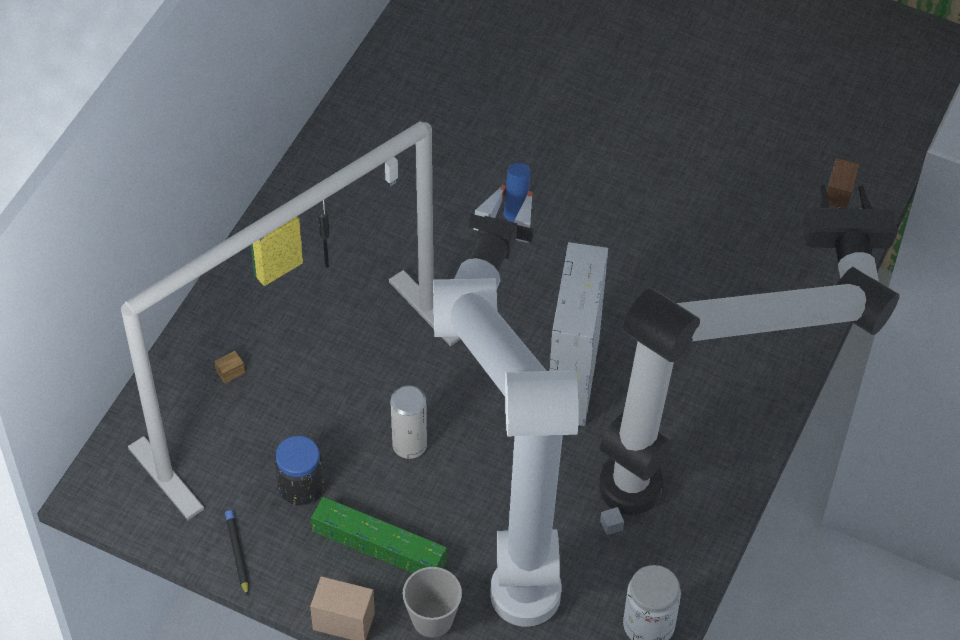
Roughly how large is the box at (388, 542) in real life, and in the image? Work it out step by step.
Physical span ~ 21.1 cm
Edges: (314, 512), (443, 565)
Apparent span = sqrt((443 - 314)**2 + (565 - 512)**2) = 139 px
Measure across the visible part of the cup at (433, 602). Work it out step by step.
Physical span ~ 8.0 cm
Edges: (404, 602), (459, 602)
Apparent span = 459 - 404 = 55 px
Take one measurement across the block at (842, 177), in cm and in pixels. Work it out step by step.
Physical span ~ 7.2 cm
Edges: (835, 206), (847, 161)
Apparent span = sqrt((847 - 835)**2 + (206 - 161)**2) = 47 px
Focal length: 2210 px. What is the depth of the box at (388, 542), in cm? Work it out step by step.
Distance = focal length * physical span / apparent span = 2210 * 21.1 / 139 = 335.5 cm
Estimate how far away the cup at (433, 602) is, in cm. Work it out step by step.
Distance = focal length * physical span / apparent span = 2210 * 8.0 / 55 = 321.5 cm
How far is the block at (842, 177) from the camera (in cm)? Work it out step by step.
Distance = focal length * physical span / apparent span = 2210 * 7.2 / 47 = 338.6 cm
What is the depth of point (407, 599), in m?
3.19
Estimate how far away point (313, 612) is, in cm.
318.2
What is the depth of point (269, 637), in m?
4.05
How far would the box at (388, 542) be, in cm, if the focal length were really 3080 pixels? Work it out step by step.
Distance = focal length * physical span / apparent span = 3080 * 21.1 / 139 = 467.5 cm
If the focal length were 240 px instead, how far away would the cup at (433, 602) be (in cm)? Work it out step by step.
Distance = focal length * physical span / apparent span = 240 * 8.0 / 55 = 34.9 cm
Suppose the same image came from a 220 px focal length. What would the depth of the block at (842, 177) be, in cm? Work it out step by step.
Distance = focal length * physical span / apparent span = 220 * 7.2 / 47 = 33.7 cm
